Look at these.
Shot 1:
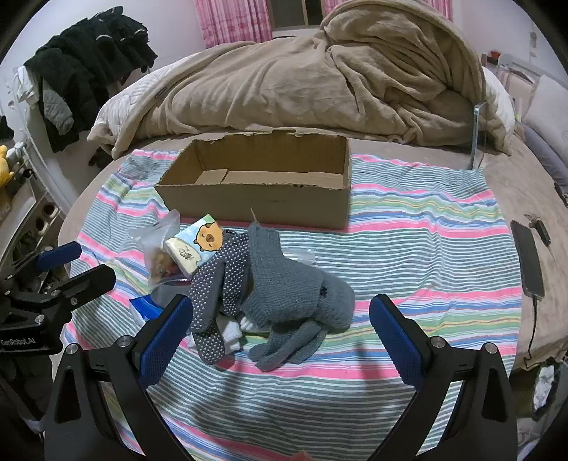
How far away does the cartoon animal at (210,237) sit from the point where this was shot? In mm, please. Approx. 231 millimeters.
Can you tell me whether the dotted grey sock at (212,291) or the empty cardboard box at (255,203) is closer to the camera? The dotted grey sock.
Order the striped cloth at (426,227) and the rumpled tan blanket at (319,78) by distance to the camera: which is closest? The striped cloth.
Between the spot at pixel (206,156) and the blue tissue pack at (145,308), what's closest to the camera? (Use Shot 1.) The blue tissue pack at (145,308).
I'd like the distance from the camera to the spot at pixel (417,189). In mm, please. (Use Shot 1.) Approx. 296 millimeters.
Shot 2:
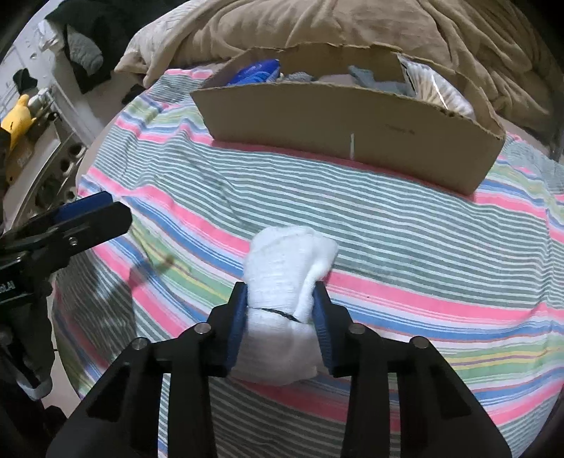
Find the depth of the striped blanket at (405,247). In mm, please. Approx. 123 millimeters.
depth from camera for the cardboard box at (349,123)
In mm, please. Approx. 130 millimeters.
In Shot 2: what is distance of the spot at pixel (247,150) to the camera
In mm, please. Approx. 188 millimeters.
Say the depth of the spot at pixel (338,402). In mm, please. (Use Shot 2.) Approx. 89 millimeters.
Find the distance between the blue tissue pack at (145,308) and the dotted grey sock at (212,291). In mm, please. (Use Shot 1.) Approx. 81 millimeters.
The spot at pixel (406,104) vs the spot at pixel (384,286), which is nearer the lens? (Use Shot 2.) The spot at pixel (406,104).
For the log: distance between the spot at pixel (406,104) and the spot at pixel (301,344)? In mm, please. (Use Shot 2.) Approx. 144 millimeters.
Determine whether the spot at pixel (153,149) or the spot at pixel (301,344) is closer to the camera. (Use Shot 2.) The spot at pixel (301,344).
